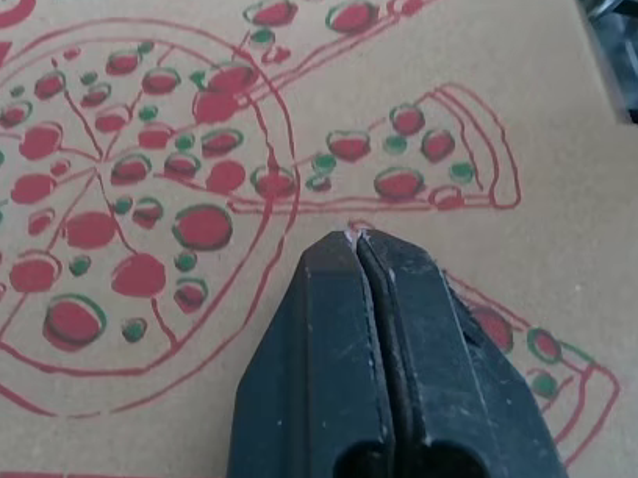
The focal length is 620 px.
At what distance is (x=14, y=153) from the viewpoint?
0.13 metres

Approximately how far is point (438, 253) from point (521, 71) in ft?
0.17

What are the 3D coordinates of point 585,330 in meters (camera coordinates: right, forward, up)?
(0.041, 0.097, -0.014)

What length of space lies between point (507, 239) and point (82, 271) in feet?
0.25

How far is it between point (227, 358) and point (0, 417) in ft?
0.12

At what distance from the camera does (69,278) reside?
11.3 centimetres

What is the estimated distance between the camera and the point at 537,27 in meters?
0.14

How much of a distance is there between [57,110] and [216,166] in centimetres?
4.4

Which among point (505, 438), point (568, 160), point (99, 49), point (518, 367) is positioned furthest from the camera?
point (99, 49)

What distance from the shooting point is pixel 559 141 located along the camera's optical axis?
12.0 cm

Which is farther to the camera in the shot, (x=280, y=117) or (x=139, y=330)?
(x=280, y=117)

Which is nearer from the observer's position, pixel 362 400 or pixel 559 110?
pixel 362 400

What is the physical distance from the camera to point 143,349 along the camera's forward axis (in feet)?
0.34

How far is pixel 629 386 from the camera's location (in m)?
0.09

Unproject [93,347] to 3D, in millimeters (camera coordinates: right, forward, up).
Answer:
(-38, 105, -18)

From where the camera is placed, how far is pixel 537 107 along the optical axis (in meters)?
0.12

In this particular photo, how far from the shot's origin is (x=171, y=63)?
0.14m

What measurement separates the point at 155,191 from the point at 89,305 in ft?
0.09

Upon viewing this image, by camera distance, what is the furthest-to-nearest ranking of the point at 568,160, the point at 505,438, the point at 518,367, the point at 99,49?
the point at 99,49 → the point at 568,160 → the point at 518,367 → the point at 505,438

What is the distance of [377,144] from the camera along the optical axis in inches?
4.86

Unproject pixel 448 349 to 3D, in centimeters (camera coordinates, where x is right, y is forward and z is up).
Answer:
(1.4, 6.8, -1.2)

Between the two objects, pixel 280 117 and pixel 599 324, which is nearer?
pixel 599 324

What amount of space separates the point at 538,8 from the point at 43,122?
11.8 cm
